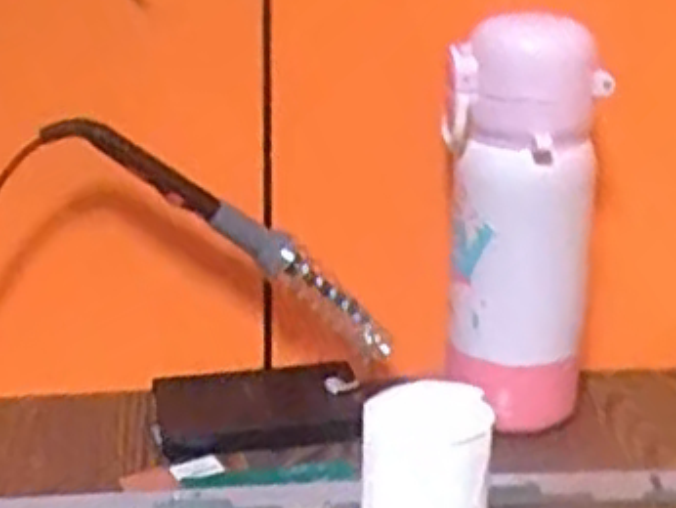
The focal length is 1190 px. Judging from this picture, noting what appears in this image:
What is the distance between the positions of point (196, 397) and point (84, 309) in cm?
8.5

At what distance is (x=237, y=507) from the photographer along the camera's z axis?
558 millimetres

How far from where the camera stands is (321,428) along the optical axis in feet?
2.01

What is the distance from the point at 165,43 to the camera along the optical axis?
0.61 metres

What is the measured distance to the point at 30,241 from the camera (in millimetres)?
583

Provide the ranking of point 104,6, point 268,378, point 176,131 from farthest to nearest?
point 176,131 > point 268,378 > point 104,6

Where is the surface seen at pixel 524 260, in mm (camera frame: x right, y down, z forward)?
(89, 3, 573)

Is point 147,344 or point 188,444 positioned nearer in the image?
point 188,444

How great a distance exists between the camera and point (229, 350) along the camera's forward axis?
2.570 ft

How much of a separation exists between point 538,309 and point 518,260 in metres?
0.03

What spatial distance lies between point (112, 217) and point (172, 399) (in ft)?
0.34

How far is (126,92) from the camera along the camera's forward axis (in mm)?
624

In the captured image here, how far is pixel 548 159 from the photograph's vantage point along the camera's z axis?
54.2 centimetres

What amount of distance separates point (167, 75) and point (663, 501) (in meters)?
0.33

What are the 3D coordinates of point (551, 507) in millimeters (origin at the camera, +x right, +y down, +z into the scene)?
(98, 116, 559)

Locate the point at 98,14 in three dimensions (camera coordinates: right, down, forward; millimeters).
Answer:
(-104, -104, 510)

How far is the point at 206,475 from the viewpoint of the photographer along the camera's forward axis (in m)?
0.58

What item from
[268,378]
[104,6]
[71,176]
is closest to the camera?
[104,6]

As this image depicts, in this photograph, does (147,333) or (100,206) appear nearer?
(100,206)

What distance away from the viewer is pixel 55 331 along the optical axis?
2.160 ft

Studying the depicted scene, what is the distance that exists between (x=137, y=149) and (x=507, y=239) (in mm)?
251

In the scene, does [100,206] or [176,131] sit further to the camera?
[176,131]
